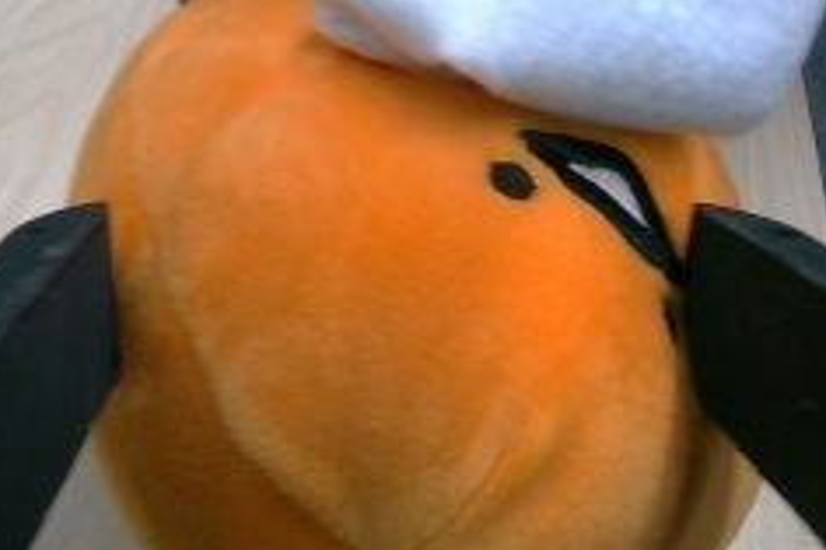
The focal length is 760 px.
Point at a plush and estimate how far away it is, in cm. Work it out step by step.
Location: (404, 436)
Opposite edges: (121, 298), (679, 257)
Apparent size = √((679 - 121)² + (298 - 257)²) = 560 px
Physical size ≈ 6.6 cm
Distance from the camera = focal length × physical size / apparent size = 760 × 6.6 / 560 = 9.0 cm
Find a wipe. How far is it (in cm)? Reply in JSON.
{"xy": [624, 12], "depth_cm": 8.4}
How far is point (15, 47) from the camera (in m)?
0.24
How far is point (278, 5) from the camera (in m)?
0.10
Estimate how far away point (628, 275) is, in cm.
8.3
